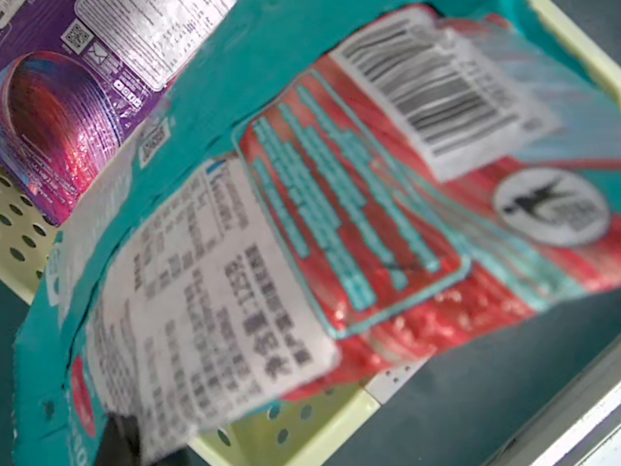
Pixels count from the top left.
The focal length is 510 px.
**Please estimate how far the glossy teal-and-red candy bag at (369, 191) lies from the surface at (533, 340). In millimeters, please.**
about 295 millimeters

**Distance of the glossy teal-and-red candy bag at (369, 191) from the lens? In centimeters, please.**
about 7.3 centimeters

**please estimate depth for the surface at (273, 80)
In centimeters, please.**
about 8.8 centimeters

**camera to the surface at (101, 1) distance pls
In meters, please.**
about 0.214 meters

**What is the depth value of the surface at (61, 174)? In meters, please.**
about 0.234 meters

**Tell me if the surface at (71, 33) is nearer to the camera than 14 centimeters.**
nope

